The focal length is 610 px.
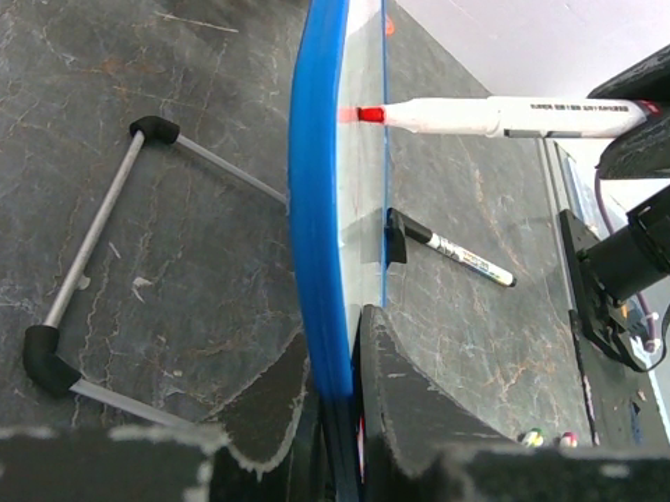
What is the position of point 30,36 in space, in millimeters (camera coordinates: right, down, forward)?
(-147, -103, 292)

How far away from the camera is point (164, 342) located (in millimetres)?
247

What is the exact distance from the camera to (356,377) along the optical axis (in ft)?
0.34

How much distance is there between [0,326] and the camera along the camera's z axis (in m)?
0.21

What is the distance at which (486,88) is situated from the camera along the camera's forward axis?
0.81 metres

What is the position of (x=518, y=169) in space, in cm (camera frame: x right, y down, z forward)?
(20.6, -9.2, 67.2)

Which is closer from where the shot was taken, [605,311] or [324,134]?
[324,134]

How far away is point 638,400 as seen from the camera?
52.5 centimetres

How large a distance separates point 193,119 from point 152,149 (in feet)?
0.14

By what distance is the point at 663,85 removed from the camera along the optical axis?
6.14 inches

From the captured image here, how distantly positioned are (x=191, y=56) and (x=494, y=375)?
28.0 cm

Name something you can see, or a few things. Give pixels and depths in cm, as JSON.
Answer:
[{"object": "marker", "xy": [504, 117], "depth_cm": 14.4}]

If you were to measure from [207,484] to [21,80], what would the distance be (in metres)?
0.29

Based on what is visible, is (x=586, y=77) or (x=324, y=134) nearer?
(x=324, y=134)

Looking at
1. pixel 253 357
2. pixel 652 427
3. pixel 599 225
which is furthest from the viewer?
pixel 599 225

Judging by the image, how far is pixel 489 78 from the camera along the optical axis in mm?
805

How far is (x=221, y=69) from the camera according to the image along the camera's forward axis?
38.5 cm

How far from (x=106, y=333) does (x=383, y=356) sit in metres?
0.16
